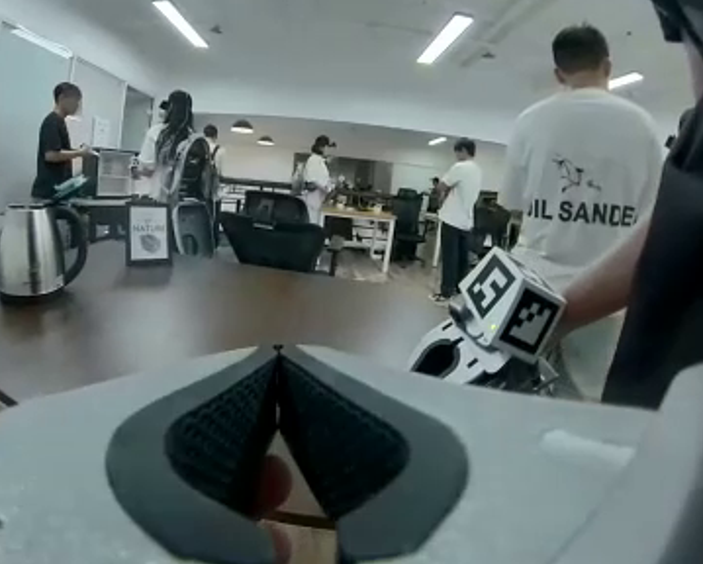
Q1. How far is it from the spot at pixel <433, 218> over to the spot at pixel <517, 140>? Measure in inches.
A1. 160.3 inches.

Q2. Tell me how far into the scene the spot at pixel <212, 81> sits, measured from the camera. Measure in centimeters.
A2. 402.9 centimeters.

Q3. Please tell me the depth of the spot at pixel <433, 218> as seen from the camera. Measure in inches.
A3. 188.4 inches.

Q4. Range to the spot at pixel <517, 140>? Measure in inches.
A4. 33.0 inches.

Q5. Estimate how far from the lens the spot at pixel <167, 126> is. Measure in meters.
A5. 1.465 meters.

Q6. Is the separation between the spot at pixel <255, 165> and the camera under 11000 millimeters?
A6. Yes.

